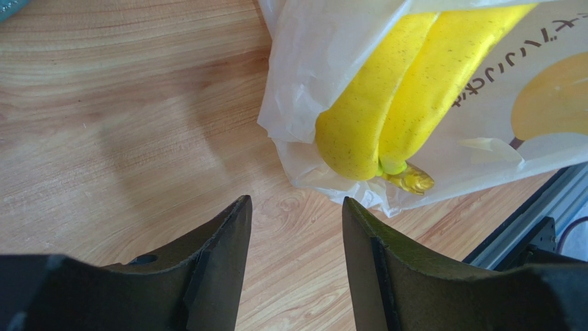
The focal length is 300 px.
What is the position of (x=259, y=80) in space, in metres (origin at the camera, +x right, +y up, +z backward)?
(-0.026, 0.058, -0.196)

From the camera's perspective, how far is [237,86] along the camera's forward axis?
0.189 metres

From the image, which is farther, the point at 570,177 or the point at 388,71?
the point at 570,177

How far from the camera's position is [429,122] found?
0.127m

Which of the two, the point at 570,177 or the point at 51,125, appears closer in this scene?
the point at 51,125

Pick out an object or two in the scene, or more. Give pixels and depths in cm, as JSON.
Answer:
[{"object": "roundish yellow fruit", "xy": [355, 132], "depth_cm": 12.7}]

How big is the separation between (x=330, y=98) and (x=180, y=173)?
0.106 meters

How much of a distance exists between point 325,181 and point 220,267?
0.287ft

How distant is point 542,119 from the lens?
0.517 ft

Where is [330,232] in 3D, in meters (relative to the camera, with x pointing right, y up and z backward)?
(0.026, -0.052, -0.239)

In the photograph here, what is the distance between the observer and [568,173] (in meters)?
0.524

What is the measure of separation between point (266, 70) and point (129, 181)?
0.107m

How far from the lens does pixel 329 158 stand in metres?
0.148

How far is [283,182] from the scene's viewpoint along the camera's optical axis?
0.696ft

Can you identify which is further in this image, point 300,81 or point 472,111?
point 472,111

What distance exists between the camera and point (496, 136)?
0.173 m

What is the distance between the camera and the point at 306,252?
0.747 ft

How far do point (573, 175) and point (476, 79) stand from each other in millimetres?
512
